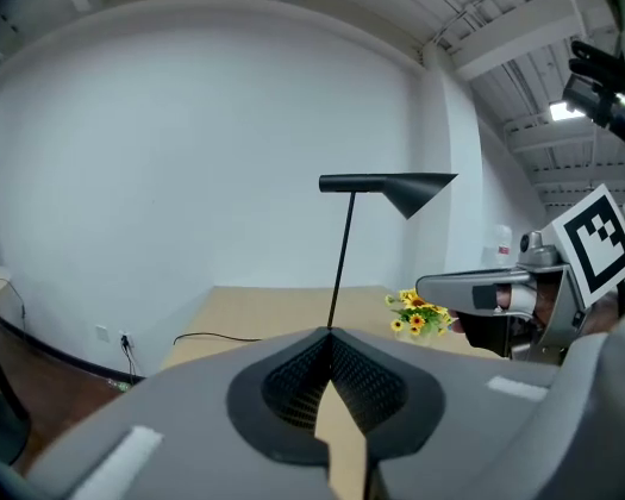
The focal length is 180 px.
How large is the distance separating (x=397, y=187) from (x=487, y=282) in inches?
10.95

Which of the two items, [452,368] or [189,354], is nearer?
[452,368]

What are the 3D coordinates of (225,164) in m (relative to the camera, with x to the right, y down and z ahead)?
(-0.424, -0.403, 0.774)

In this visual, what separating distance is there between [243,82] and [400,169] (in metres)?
1.089

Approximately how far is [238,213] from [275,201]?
0.187 m

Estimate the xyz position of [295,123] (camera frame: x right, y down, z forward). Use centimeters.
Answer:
(-9.9, -67.3, 82.9)

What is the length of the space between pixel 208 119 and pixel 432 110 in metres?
1.507

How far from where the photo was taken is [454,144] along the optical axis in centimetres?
89.0

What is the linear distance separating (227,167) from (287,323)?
74.2cm

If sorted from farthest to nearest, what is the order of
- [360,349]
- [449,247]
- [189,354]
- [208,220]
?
[449,247]
[208,220]
[189,354]
[360,349]

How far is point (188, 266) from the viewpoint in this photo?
79.0 cm

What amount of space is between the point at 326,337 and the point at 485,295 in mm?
122

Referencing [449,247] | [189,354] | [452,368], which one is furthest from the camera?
[449,247]

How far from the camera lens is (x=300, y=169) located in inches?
34.44

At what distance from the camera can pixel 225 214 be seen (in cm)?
80.9

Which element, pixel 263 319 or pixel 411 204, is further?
pixel 263 319

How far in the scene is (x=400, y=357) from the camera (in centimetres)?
6.5

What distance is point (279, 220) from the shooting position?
0.881m

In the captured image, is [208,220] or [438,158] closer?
[208,220]

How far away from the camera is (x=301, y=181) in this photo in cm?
88.5

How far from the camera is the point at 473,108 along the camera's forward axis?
0.952 metres

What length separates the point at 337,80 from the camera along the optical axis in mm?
841

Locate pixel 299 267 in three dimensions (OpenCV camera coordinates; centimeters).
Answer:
(-6.9, 9.1, 93.9)
